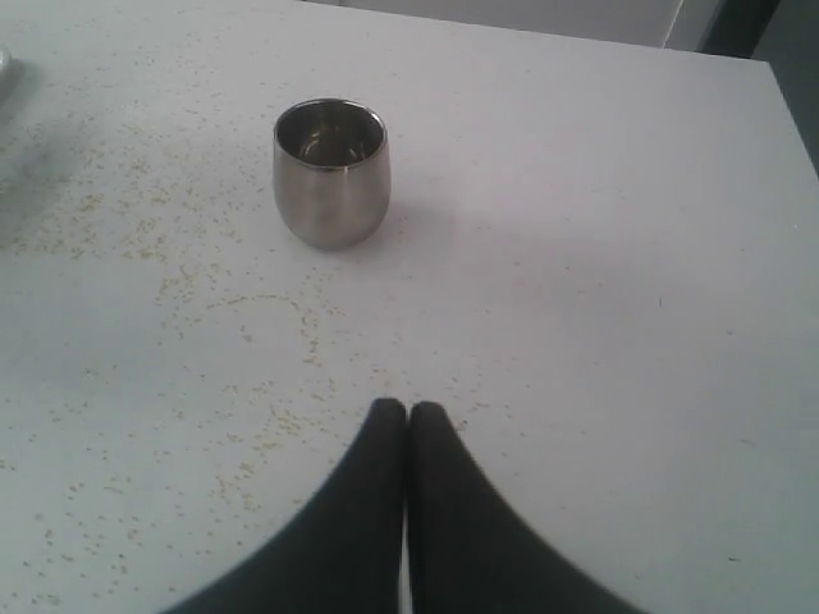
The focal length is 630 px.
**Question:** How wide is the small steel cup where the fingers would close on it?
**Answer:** 6.9 cm or so.

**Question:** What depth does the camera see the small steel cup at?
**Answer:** Its depth is about 40.7 cm.

